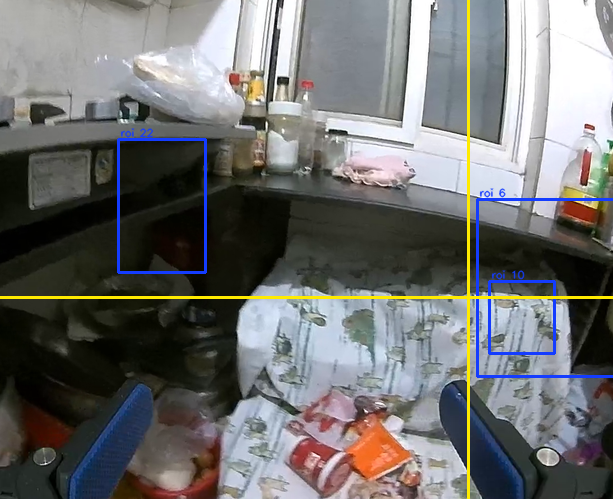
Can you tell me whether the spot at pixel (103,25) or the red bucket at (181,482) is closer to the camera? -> The red bucket at (181,482).
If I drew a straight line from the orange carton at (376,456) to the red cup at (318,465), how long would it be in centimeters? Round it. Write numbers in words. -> Twelve centimetres.
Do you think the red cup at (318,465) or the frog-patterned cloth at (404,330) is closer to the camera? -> The red cup.
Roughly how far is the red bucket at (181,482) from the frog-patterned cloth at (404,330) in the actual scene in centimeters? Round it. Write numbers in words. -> Fifty-four centimetres.
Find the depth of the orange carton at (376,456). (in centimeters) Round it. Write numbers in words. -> Fifty-three centimetres.
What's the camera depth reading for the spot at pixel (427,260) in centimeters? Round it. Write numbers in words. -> Eighty centimetres.
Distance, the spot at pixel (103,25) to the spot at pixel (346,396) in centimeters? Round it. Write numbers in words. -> One hundred five centimetres.
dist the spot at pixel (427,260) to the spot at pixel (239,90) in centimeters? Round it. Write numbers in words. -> Sixty-one centimetres.
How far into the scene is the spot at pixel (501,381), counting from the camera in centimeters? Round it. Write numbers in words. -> Fifty-five centimetres.
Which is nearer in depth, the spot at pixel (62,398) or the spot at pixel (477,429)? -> The spot at pixel (477,429).
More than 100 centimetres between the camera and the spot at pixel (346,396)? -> No.
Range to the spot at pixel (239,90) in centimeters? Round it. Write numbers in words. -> Seventy-seven centimetres.
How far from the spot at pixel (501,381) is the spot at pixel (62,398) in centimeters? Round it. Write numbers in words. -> Seventy-eight centimetres.
